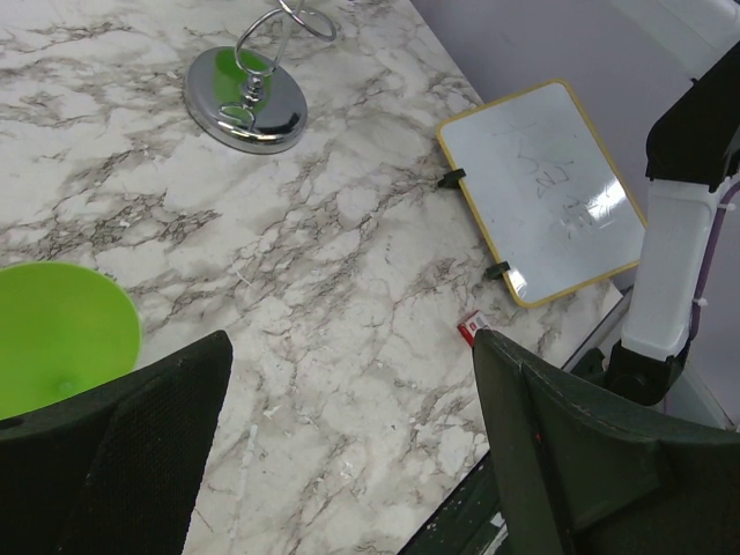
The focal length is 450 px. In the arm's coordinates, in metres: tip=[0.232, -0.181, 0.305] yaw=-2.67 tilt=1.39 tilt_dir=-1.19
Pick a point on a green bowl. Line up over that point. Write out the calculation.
Green bowl: at (59, 335)
Going straight down, the gripper lands at: (204, 455)
Error right in the image ≈ -0.113 m
Error up in the image ≈ 0.053 m
Image right, in the arm's axes = (cos(yaw), sin(yaw)) = (cos(-2.67), sin(-2.67)) = (-0.891, -0.454)
Image up, in the arm's axes = (-sin(yaw), cos(yaw)) = (0.454, -0.891)
Move = error right × image right + error up × image up = -0.113 × (-0.891, -0.454) + 0.053 × (0.454, -0.891) = (0.125, 0.004) m
Goal = tip + move = (0.232, -0.181) + (0.125, 0.004) = (0.357, -0.177) m
Distance to move = √(0.125² + 0.004²) = 0.125 m
Lined up before moving (within 0.02 m)? 0.125 ≥ 0.02, so no
